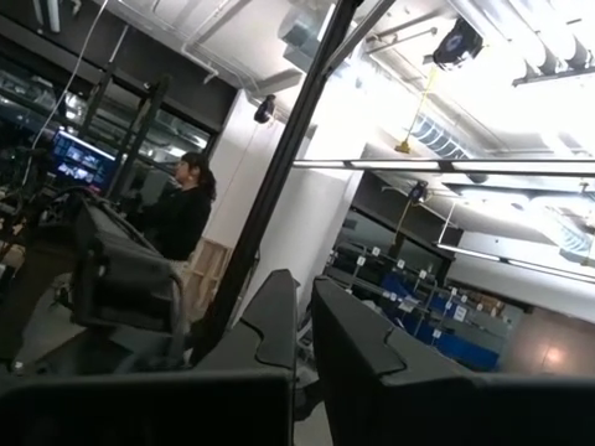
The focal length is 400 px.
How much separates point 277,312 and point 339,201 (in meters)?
4.248

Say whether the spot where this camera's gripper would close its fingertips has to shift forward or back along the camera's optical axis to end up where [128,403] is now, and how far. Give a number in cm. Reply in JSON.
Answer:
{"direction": "back", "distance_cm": 7.6}

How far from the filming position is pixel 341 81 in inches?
124.81

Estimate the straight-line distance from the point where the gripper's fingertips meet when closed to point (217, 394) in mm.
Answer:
76

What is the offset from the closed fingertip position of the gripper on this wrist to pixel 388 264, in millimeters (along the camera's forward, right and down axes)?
(4806, 1089, 482)

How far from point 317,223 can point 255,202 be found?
3.455 m

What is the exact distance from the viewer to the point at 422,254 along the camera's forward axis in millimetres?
5188

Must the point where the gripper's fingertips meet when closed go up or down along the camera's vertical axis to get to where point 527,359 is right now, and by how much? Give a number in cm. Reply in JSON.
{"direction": "down", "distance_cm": 151.1}

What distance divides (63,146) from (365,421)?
3.432m

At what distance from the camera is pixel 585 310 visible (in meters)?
4.352

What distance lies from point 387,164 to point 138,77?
2.818 meters

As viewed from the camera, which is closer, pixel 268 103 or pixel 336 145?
pixel 336 145

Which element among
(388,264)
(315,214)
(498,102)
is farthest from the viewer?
(388,264)

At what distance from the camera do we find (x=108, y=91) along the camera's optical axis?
13.320ft

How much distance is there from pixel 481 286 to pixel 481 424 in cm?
553.2

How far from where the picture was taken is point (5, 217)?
160.2cm

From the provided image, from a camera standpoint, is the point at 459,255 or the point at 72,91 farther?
the point at 459,255

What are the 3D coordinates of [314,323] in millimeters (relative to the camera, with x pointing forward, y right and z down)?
(93, 4, 23)

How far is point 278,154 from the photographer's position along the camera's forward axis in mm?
793

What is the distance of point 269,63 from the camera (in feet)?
12.958

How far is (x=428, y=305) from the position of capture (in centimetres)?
510.5

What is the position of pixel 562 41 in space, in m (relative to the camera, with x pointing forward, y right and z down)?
(2.003, 1.275, -0.877)

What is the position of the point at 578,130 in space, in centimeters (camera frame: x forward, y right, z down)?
(271.6, 183.4, -60.4)

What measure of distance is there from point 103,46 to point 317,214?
281.8 cm

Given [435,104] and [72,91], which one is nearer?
[435,104]

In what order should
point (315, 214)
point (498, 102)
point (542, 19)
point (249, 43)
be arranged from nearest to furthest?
point (542, 19) < point (498, 102) < point (249, 43) < point (315, 214)

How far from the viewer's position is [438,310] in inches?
201.42
